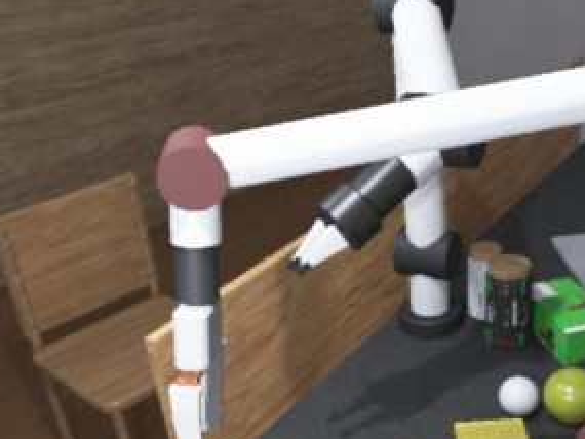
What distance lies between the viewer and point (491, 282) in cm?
121.6

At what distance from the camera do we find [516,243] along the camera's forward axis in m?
1.62

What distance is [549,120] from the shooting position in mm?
691

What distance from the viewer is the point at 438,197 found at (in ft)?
4.05

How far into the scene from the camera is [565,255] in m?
1.51

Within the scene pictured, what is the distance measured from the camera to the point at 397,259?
1288 millimetres

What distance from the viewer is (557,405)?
1.03 m
